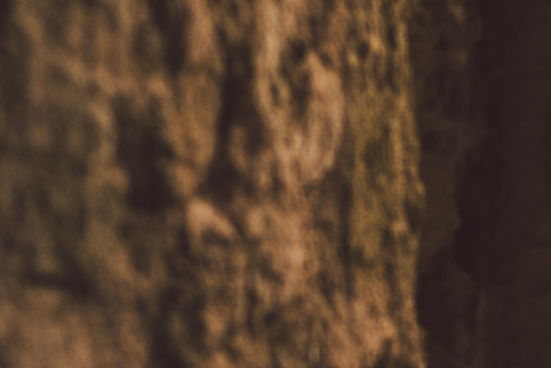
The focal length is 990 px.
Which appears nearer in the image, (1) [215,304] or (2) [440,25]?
(1) [215,304]

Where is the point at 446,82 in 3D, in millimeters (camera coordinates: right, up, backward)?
(188, 111, -1083)

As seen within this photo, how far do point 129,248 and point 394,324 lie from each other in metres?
0.41

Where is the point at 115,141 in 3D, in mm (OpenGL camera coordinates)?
(-83, 22, -529)

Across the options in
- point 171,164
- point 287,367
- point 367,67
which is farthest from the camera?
point 367,67

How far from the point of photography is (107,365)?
20.6 inches

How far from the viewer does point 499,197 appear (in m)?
1.19

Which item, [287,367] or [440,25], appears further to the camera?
[440,25]

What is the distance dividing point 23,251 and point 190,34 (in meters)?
0.18

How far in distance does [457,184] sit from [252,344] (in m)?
0.53

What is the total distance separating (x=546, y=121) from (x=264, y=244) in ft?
2.13

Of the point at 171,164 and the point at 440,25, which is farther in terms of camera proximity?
the point at 440,25

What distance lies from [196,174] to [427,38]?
0.50 m

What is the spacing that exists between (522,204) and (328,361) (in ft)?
1.71

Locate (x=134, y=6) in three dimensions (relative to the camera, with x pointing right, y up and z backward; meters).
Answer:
(-0.08, 0.10, -0.55)

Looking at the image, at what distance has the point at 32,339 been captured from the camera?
0.48 metres

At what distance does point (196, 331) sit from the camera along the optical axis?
0.59 metres

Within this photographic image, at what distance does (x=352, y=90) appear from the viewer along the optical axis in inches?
31.8

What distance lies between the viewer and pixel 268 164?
668 mm

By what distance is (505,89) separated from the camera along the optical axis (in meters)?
1.21

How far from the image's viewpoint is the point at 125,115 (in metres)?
0.54

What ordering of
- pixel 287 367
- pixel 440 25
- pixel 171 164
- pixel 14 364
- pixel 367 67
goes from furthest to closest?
pixel 440 25 → pixel 367 67 → pixel 287 367 → pixel 171 164 → pixel 14 364

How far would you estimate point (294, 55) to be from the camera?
2.34 ft
